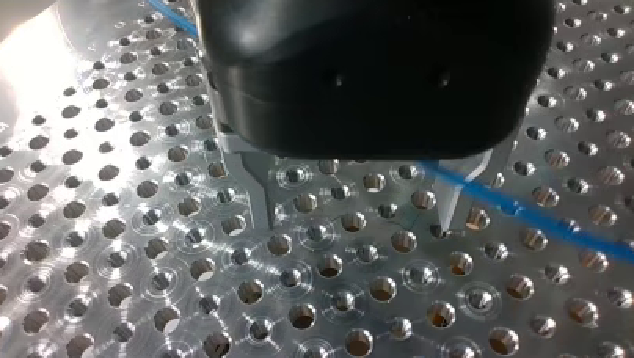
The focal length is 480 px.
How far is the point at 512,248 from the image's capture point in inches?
6.52

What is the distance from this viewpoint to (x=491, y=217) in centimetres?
17.4

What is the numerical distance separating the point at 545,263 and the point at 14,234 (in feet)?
0.636

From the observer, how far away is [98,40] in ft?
0.823

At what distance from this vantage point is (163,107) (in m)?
0.219

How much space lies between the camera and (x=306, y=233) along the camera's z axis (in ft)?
0.574

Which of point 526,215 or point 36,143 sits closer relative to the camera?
point 526,215

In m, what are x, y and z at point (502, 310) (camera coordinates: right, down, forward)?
(0.060, 0.042, 0.153)

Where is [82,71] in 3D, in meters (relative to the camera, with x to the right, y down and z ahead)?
(-0.114, -0.052, 0.237)

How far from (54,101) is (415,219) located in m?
0.173

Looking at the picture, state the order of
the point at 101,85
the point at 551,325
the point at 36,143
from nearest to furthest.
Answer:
the point at 551,325, the point at 36,143, the point at 101,85

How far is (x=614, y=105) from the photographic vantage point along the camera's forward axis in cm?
20.2

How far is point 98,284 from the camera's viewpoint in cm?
16.8

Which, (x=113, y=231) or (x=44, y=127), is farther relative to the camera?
(x=44, y=127)

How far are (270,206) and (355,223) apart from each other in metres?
0.033

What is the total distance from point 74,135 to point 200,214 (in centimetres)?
7.5

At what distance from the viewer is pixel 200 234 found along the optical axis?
0.178 meters

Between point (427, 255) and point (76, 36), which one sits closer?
point (427, 255)

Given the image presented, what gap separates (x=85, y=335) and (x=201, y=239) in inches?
1.90

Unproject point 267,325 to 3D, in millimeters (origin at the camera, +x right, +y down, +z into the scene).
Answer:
(-16, 48, 156)

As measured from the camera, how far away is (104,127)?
213mm

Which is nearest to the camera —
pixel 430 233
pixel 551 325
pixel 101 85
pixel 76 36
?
pixel 551 325

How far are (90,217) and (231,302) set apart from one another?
2.70 inches
